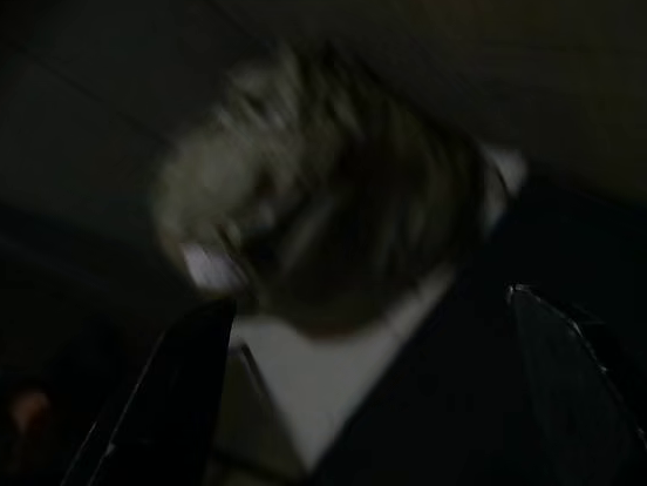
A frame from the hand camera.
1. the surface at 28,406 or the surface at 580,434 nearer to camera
The surface at 580,434 is nearer the lens.
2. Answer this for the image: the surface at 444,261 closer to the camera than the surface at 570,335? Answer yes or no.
No
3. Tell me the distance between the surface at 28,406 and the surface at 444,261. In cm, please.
I'd say 83.7 centimeters.
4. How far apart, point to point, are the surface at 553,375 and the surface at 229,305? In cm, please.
Best guess: 6.9 centimeters.
